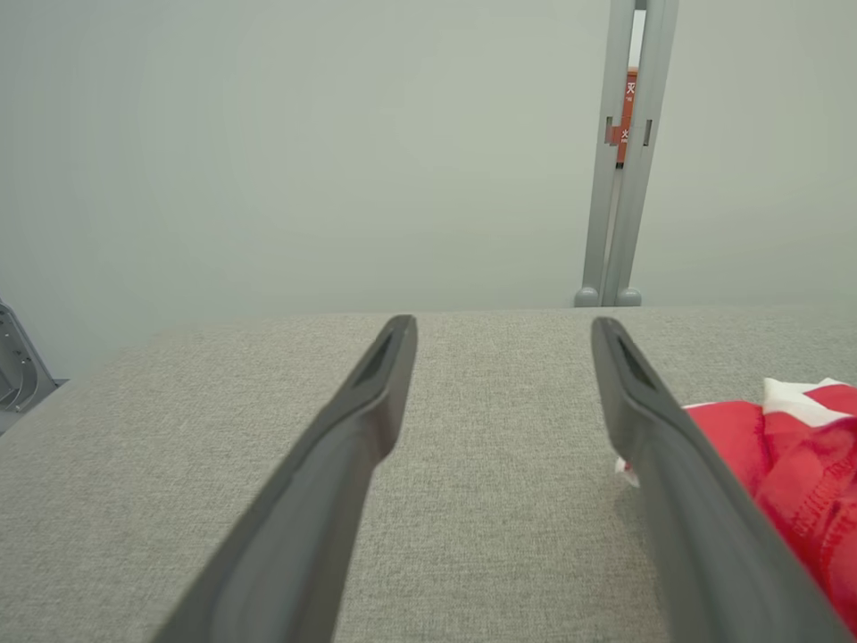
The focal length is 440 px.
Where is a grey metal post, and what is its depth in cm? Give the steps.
Location: (624, 179)
Opposite edges: (595, 149), (653, 157)
Size in pixels = √((653 − 595)² + (157 − 149)²) = 59 px
True size ≈ 8.2 cm
Distance from the camera = focal length × true size ÷ size in pixels = 440 × 8.2 ÷ 59 = 61.2 cm
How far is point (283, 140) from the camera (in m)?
0.588
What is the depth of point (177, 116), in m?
0.565
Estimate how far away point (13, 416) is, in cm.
68.0
